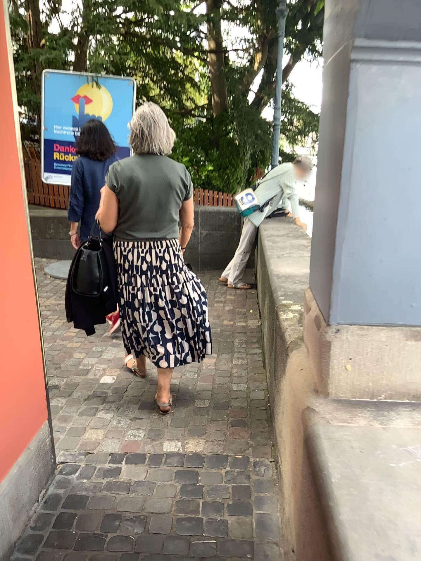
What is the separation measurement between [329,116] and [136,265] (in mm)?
1320

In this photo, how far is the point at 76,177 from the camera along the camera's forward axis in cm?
356

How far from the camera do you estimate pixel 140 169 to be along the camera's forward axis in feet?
7.76

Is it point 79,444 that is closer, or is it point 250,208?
point 79,444

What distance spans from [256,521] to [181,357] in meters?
0.98

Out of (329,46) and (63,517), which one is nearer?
(329,46)

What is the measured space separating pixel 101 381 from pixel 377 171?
2298 mm

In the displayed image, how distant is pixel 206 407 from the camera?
2686mm

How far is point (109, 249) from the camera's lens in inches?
97.2

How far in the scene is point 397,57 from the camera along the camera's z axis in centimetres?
114

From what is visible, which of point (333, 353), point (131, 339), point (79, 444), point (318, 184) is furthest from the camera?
point (131, 339)

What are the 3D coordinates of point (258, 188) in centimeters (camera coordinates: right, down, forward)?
(52, -90, 491)

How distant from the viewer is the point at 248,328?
3.97 m

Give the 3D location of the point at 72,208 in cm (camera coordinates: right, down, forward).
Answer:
(-107, -52, 365)

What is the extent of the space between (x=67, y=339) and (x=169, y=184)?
70.1 inches

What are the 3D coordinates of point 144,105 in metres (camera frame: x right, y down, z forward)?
(-0.33, -0.87, 2.41)

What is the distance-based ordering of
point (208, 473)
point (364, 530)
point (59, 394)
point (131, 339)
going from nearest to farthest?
point (364, 530) → point (208, 473) → point (131, 339) → point (59, 394)

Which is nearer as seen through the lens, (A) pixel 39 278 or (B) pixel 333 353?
(B) pixel 333 353

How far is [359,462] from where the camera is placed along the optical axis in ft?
3.61

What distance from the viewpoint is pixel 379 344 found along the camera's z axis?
1317mm

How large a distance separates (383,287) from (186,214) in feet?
5.04

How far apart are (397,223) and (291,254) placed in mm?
2226

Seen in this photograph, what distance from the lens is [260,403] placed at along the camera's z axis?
2.71 meters
